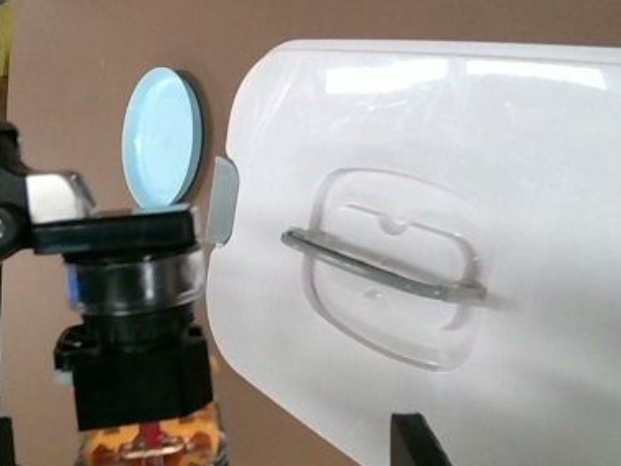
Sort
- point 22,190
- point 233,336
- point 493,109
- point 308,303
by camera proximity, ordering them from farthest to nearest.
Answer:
point 233,336
point 308,303
point 493,109
point 22,190

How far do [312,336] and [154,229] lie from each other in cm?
26.0

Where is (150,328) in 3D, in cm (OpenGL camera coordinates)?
(-3.7, -2.2, -14.7)

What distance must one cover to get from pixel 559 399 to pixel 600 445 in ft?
0.074

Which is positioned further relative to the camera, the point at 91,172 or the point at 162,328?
the point at 91,172

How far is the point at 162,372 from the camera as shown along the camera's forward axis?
0.148 m

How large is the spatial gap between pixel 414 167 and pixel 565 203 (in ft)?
0.268

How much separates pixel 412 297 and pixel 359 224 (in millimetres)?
51

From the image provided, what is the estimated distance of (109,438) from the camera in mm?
149

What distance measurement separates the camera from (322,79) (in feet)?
1.271

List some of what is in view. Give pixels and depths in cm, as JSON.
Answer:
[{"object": "switch", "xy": [140, 364], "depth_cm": 14.7}]

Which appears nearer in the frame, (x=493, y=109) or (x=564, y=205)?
(x=564, y=205)

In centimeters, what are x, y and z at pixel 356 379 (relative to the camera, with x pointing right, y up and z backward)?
(2.5, -8.3, -37.2)

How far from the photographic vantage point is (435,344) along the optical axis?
333mm

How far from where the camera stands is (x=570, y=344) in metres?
0.283

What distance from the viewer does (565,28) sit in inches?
17.14

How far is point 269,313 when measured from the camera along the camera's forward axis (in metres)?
0.420

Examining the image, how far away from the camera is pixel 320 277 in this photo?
38.9 cm
